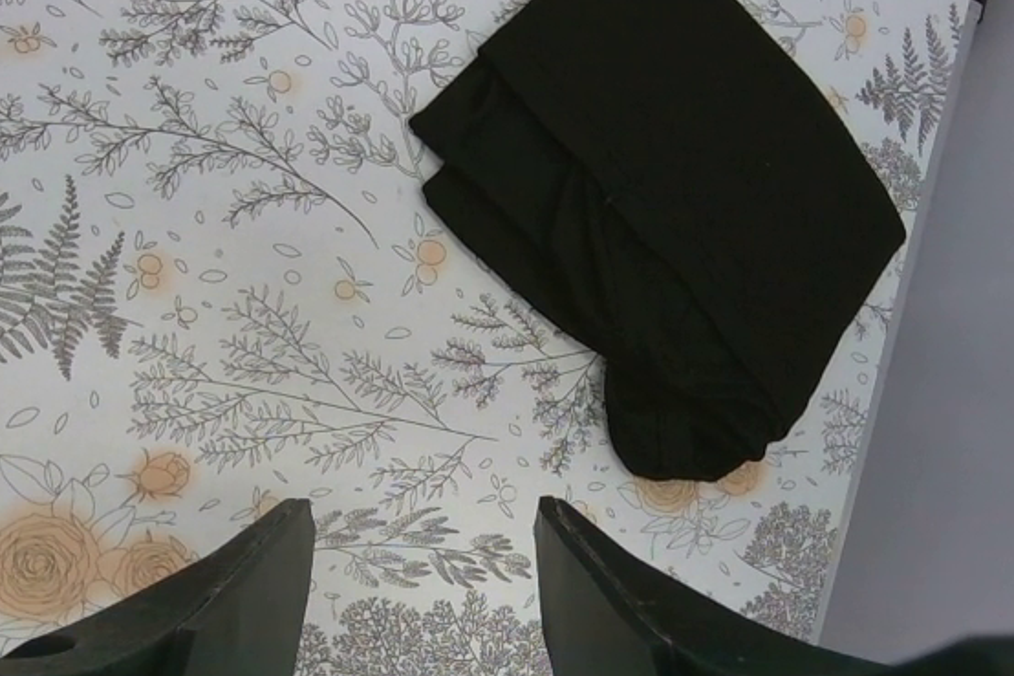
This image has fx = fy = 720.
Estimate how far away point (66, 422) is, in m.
0.276
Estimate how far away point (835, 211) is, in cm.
35.4
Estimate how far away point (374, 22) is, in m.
0.307
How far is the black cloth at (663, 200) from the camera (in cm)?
33.3
